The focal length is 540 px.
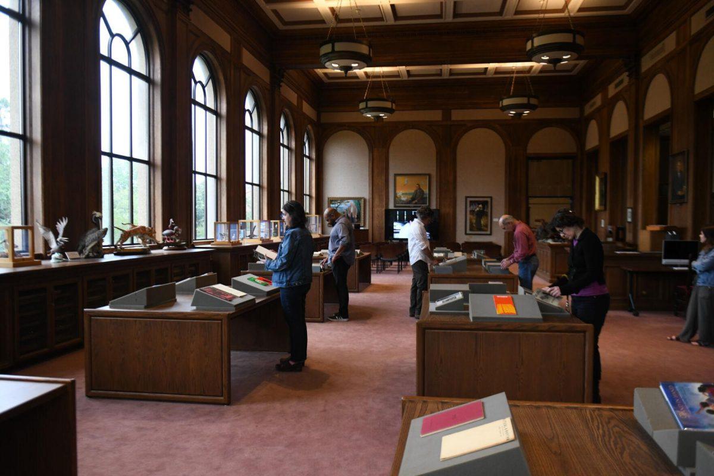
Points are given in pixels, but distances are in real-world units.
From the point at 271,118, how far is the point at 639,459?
505 inches

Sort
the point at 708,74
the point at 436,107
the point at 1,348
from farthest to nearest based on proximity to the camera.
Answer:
the point at 436,107 → the point at 708,74 → the point at 1,348

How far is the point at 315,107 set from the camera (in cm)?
1817

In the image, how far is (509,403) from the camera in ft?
6.97

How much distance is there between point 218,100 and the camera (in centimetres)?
1080

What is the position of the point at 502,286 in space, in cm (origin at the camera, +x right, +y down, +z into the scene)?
(118, 39, 436)

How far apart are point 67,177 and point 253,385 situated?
12.2 feet

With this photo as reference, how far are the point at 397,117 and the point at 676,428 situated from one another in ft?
57.2

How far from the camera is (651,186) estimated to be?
11984 mm

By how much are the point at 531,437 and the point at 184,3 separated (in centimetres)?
900

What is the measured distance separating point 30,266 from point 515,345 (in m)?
4.64

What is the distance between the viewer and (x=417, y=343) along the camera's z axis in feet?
11.6

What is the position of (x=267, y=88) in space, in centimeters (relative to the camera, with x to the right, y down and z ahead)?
(-222, -371, 1328)

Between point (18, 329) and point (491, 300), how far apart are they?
168 inches

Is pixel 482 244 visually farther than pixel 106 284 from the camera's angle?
Yes

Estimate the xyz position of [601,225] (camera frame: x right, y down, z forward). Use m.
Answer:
(7.26, -0.36, 15.93)

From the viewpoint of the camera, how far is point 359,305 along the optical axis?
912cm

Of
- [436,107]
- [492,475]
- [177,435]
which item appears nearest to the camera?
[492,475]

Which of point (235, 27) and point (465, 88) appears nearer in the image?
point (235, 27)

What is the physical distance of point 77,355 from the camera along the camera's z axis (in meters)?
5.61

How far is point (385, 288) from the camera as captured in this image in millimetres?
11320

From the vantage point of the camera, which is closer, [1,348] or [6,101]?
[1,348]

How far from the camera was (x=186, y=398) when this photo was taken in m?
4.15
